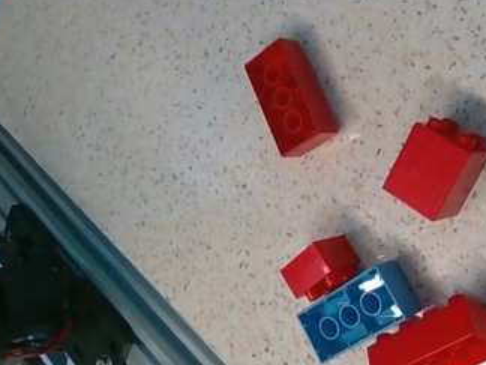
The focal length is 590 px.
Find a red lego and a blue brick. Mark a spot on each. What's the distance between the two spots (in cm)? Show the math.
Red lego: at (297, 111), depth ≈ 34.1 cm
Blue brick: at (377, 299), depth ≈ 31.5 cm
Gap in the image plane ≈ 11.1 cm
Depth gap = 34.1 − 31.5 = 2.6 cm
Distance = √(gap in the image plane² + depth gap²) = √(11.1² + 2.6²) = 11.4 cm
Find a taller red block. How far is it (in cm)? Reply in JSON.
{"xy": [450, 340], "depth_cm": 27.4}
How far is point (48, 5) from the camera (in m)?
0.53
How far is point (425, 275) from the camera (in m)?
0.32
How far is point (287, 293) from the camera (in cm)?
37.6
